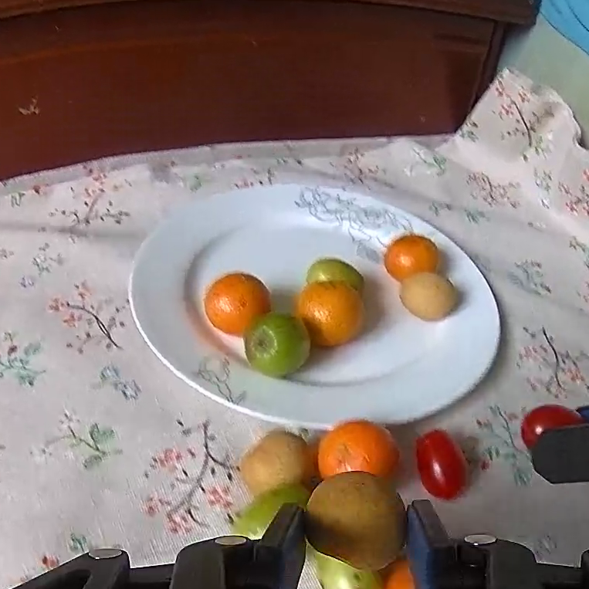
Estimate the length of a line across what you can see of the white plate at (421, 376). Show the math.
Real span ≈ 20.4 cm
Opposite edges: (128, 288), (502, 327)
Span in the image = √((502 − 128)² + (327 − 288)²) = 376 px
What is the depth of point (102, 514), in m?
0.209
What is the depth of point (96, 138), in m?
0.344
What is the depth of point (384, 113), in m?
0.443
